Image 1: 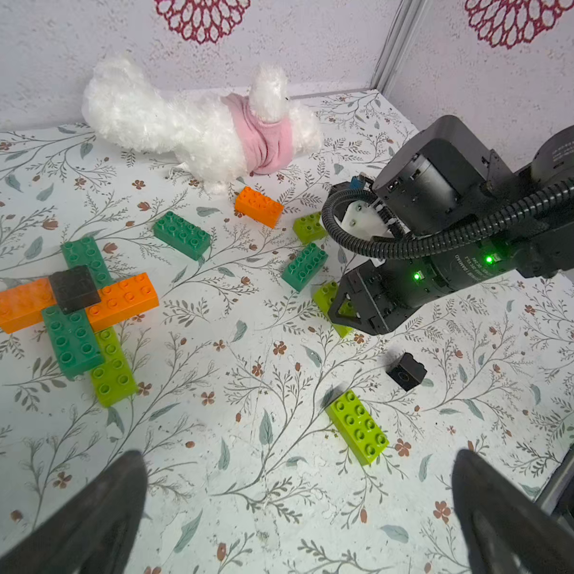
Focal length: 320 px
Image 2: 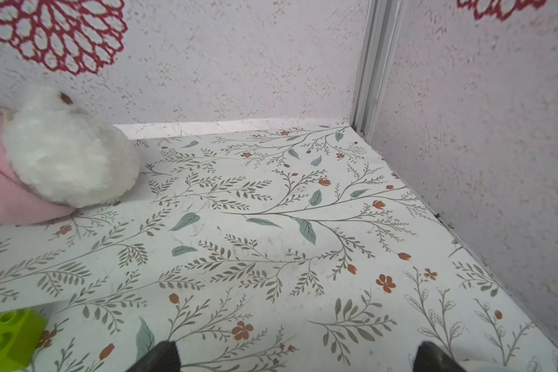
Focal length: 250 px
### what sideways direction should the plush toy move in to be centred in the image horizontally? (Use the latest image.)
Right.

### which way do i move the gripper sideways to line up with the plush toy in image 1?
Left.

